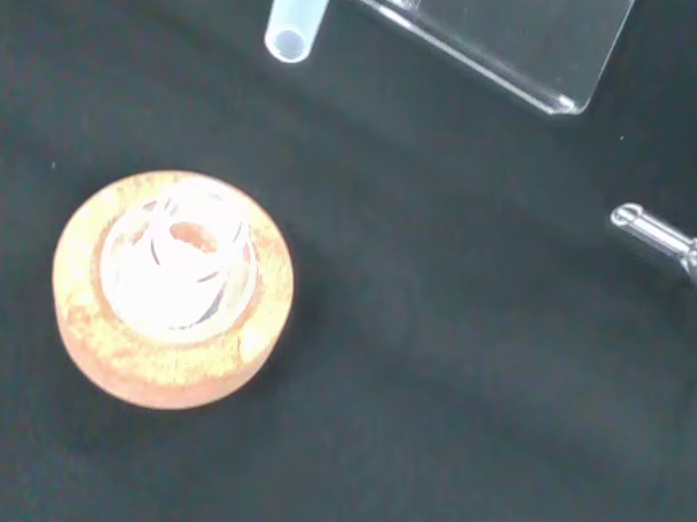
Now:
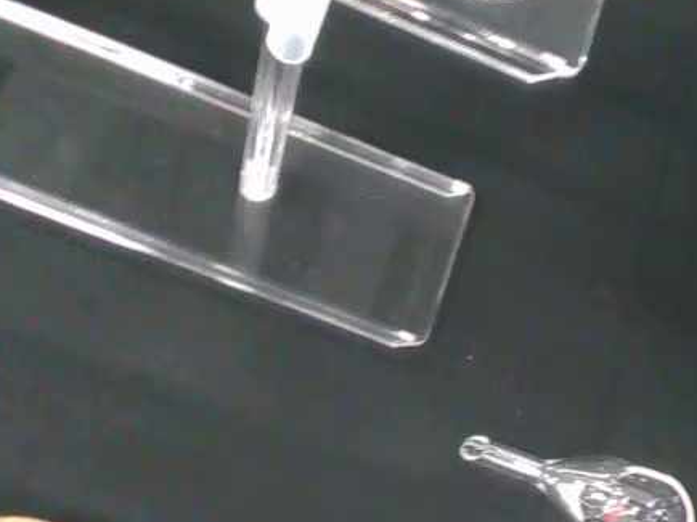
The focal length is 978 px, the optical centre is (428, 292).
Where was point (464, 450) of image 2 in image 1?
[615, 216]
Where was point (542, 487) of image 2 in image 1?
[685, 265]
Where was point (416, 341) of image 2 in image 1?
[576, 109]
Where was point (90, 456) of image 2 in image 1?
[259, 150]
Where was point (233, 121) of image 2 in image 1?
out of view
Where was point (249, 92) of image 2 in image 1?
out of view
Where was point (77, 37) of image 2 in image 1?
out of view
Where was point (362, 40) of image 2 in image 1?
out of view
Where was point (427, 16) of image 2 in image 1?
out of view
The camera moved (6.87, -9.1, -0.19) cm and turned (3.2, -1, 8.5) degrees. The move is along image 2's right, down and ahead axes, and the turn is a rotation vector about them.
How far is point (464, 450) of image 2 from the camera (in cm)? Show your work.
Same point in image 1: (615, 216)
Lens distortion: small
Corrected for the turn = (615, 216) rotated by (-3.2, 1, -8.5) degrees = (623, 242)
Shift in y = 242 - 450 = -208 px
Pixels from centre = 242 - 292 = -50 px
Depth = (focal length * move down - pixels from centre * move ahead) / shift = (978 * (-9.1) - (-50) * (-0.19)) / (-208) = (-8899.8 - 9.5) / (-208) = -8909.3 / (-208) = 42.8 cm
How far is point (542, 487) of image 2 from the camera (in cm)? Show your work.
Same point in image 1: (685, 265)
Lens distortion: small
Corrected for the turn = (685, 265) rotated by (-3.2, 1, -8.5) degrees = (700, 280)
Shift in y = 280 - 487 = -207 px
Pixels from centre = 280 - 292 = -12 px
Depth = (focal length * move down - pixels from centre * move ahead) / shift = (978 * (-9.1) - (-12) * (-0.19)) / (-207) = (-8899.8 - 2.28) / (-207) = -8902.08 / (-207) = 43.0 cm
